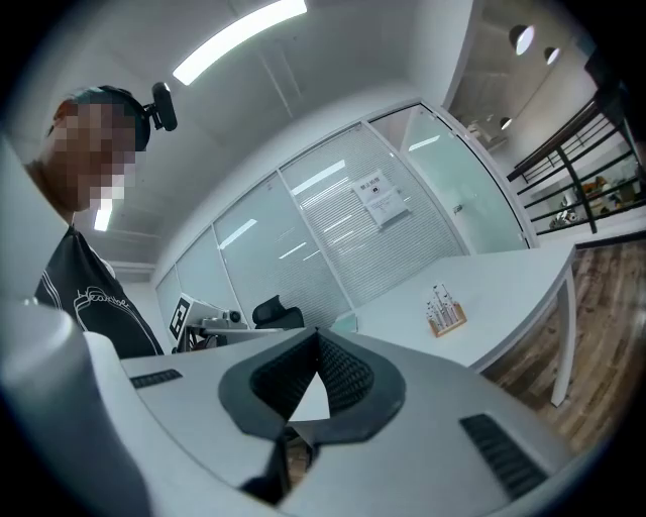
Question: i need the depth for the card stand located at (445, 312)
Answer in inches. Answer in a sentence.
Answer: The camera sees the card stand located at (445, 312) at a depth of 13.9 in.

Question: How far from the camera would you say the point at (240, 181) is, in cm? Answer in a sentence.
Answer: The camera sees the point at (240, 181) at a depth of 170.2 cm.

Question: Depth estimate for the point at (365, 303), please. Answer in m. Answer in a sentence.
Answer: The z-distance from the camera to the point at (365, 303) is 1.200 m.

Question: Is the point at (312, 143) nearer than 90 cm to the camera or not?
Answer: No

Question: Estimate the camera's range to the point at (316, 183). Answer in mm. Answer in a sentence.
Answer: In camera coordinates, the point at (316, 183) has a depth of 1450 mm.

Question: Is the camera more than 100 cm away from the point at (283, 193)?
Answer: Yes

